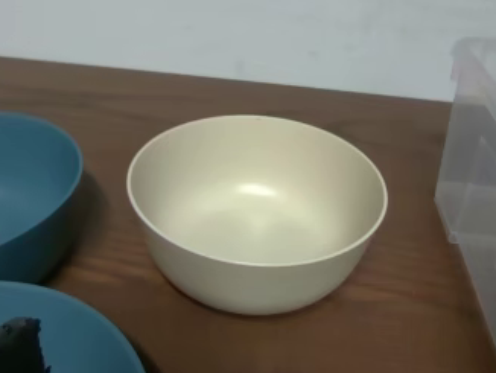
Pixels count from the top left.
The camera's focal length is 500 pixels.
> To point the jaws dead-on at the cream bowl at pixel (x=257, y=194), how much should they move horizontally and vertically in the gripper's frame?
left: 9 millimeters, down: 119 millimeters
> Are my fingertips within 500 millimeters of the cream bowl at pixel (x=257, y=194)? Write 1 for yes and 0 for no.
1
